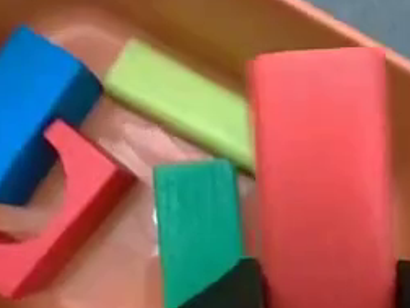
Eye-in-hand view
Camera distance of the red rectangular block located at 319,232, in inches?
3.6 in
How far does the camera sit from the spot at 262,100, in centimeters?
9.4 cm
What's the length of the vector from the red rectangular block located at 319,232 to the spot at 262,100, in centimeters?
2.5 cm
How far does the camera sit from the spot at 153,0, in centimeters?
19.5 cm
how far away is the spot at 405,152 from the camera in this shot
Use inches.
7.1 in
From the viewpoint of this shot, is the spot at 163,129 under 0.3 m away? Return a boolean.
true
